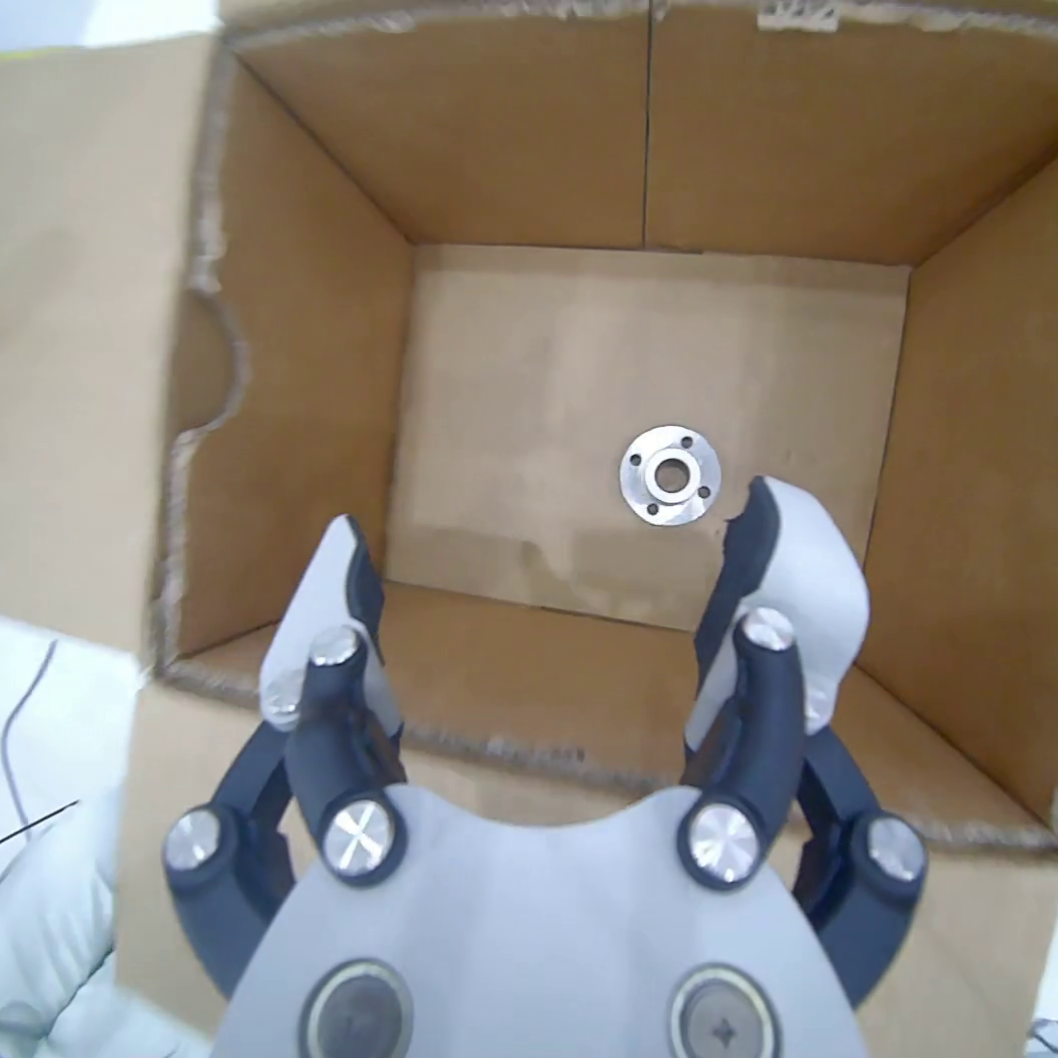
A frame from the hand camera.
[request] What's the distance from my viewpoint to the round metal flange @ (668, 472)?
1: 79 mm
2: 183 mm
3: 120 mm
4: 278 mm
[reply] 4
[request] Could you estimate how far the box is from the camera?
1: 590 mm
2: 286 mm
3: 2510 mm
4: 1217 mm
[reply] 2
[request] From this photo, how wide is the round metal flange @ (668, 472)?
1: 33 mm
2: 101 mm
3: 19 mm
4: 58 mm
[reply] 4
